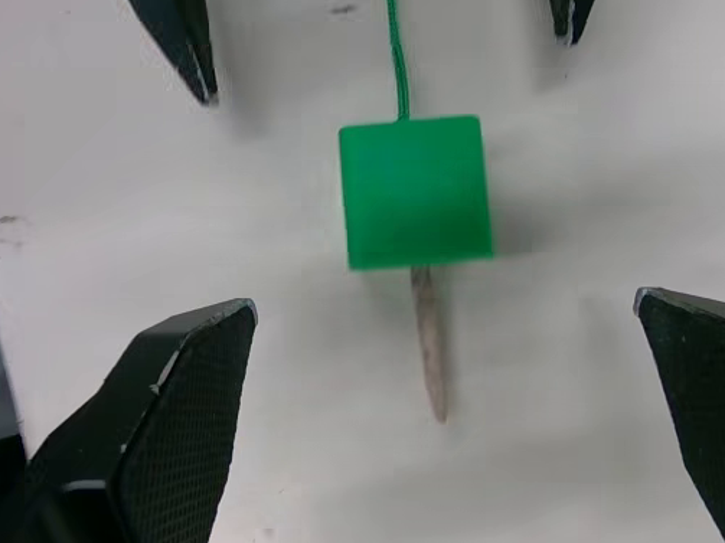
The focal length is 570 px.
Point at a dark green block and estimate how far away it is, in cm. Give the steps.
Position in the image: (414, 174)
Opposite edges: (409, 122), (421, 264)
Apparent size = sqrt((421 - 409)^2 + (264 - 122)^2) = 143 px
Physical size: about 2.7 cm
Depth = focal length * physical size / apparent size = 570 * 2.7 / 143 = 10.8 cm
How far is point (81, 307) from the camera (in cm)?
13.4
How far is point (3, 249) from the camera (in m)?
0.136
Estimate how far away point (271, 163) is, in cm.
13.4
